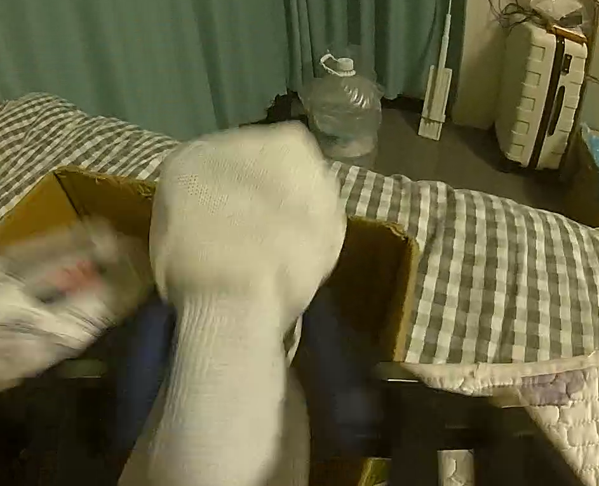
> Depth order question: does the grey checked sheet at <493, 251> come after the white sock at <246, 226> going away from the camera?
Yep.
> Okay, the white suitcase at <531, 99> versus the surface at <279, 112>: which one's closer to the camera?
Depth-wise, of the white suitcase at <531, 99> and the surface at <279, 112>, the nearer is the white suitcase at <531, 99>.
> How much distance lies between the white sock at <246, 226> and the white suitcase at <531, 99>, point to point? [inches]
The distance of the white sock at <246, 226> from the white suitcase at <531, 99> is about 61.5 in.
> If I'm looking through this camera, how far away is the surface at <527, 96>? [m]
The depth of the surface at <527, 96> is 1.252 m.
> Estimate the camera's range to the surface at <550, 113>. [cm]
From the viewpoint of this photo, the surface at <550, 113> is 124.9 cm away.
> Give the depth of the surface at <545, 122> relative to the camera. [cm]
The distance between the lens and the surface at <545, 122> is 128.3 cm.
